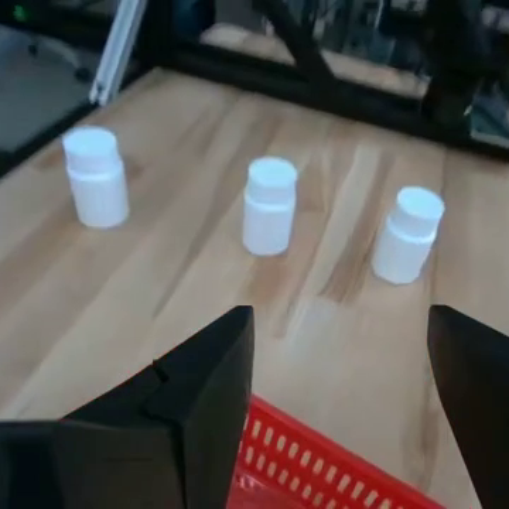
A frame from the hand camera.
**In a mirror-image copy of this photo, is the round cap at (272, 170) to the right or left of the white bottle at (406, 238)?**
Right.

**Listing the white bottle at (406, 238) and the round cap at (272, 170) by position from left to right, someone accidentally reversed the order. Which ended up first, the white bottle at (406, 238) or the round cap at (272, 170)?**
The white bottle.

